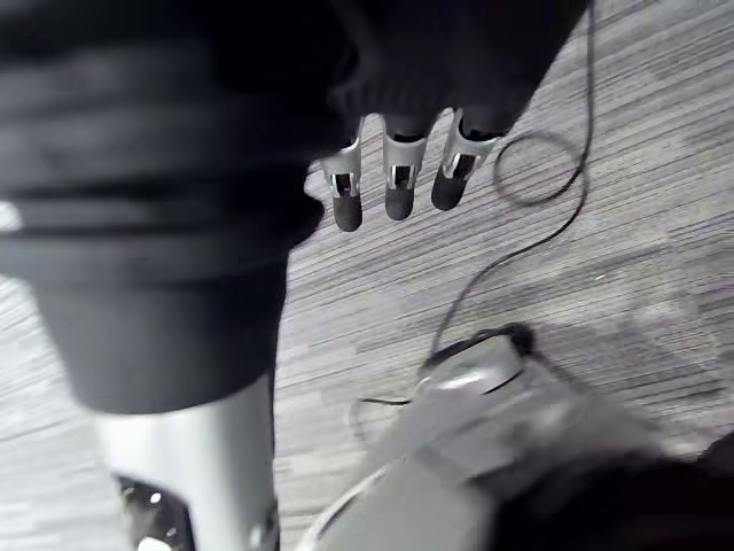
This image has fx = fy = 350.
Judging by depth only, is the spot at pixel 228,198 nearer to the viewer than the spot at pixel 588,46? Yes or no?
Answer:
Yes.
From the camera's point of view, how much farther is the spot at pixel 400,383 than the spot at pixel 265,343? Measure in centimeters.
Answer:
Approximately 46.2 cm.
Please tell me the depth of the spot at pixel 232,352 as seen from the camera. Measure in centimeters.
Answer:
Approximately 8.9 cm.
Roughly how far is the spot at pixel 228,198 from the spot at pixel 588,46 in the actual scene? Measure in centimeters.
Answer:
Approximately 73.1 cm.
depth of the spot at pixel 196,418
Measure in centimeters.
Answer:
Approximately 9.9 cm.
